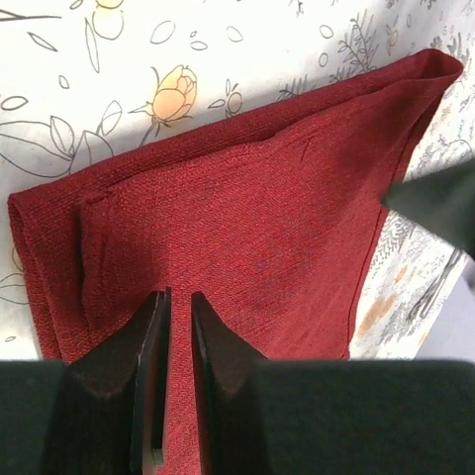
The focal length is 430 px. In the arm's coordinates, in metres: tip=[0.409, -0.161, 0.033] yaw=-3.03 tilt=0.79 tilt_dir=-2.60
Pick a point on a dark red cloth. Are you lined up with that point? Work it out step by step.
Dark red cloth: at (233, 213)
Where the gripper would land if it went straight down: (157, 280)
Gap right in the image ~ 0.040 m
Gap up in the image ~ 0.013 m
Image right, in the arm's axes = (cos(yaw), sin(yaw)) = (cos(-3.03), sin(-3.03)) = (-0.994, -0.111)
Image up, in the arm's axes = (-sin(yaw), cos(yaw)) = (0.111, -0.994)
Move = gap right * image right + gap up * image up = 0.040 * (-0.994, -0.111) + 0.013 * (0.111, -0.994) = (-0.038, -0.017) m
Target = tip + move = (0.409, -0.161) + (-0.038, -0.017) = (0.371, -0.178) m
Distance to move = sqrt((-0.038)**2 + (-0.017)**2) = 0.042 m
Lined up (within 0.02 m)? 0.042 >= 0.02, so no
